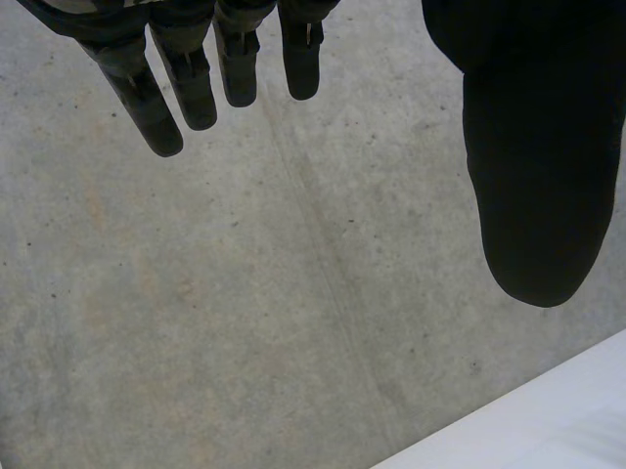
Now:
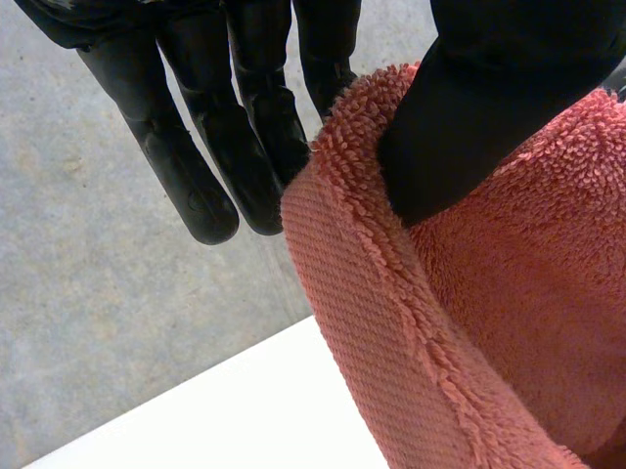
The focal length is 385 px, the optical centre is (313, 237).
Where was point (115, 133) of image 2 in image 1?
[224, 256]
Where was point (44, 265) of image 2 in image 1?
[154, 384]
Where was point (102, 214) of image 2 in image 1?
[207, 334]
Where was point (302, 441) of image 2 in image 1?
out of view
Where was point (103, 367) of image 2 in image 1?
out of view
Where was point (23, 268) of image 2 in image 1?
[136, 387]
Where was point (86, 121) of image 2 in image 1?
[200, 246]
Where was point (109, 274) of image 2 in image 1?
[210, 394]
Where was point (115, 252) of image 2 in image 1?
[217, 372]
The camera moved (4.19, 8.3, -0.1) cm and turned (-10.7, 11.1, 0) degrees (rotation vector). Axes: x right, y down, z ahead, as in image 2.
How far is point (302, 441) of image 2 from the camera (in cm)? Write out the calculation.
Match in image 1: out of view, so can't triangulate
Estimated depth ≈ 44.0 cm
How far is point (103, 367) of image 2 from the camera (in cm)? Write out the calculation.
Match in image 1: out of view, so can't triangulate
Estimated depth ≈ 63.1 cm
